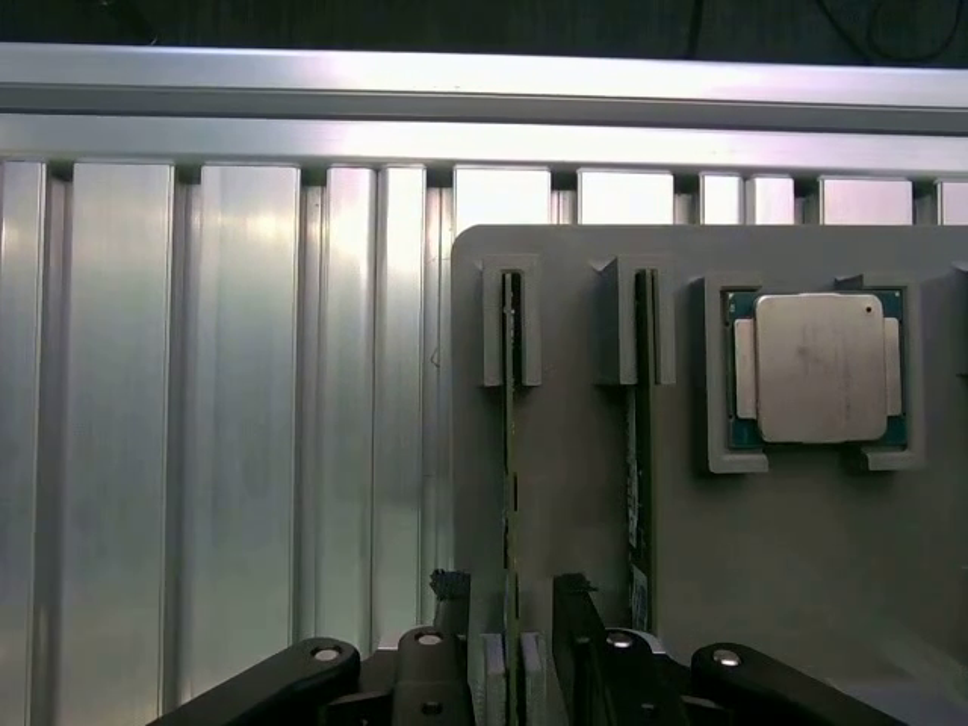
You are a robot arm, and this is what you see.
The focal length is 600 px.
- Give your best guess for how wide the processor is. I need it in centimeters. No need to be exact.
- 5 cm
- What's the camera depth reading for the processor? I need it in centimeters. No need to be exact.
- 17 cm
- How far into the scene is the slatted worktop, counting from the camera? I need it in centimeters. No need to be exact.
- 19 cm
